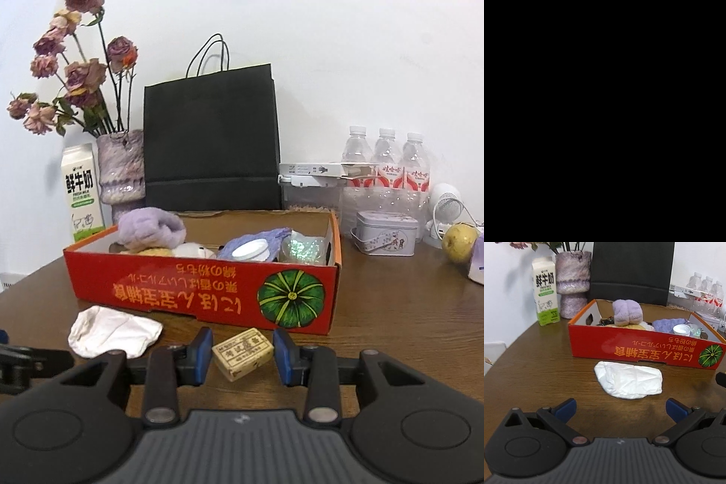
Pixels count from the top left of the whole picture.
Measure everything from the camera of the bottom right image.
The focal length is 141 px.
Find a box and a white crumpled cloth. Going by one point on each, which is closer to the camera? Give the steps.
Box: pixel (641, 352), depth: about 25.5 cm
White crumpled cloth: pixel (629, 379), depth: about 21.7 cm
Compare the depths: 21.7 < 25.5
Closer: white crumpled cloth
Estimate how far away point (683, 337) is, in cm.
22.9
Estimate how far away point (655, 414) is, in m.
0.182
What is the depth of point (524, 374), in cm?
22.2
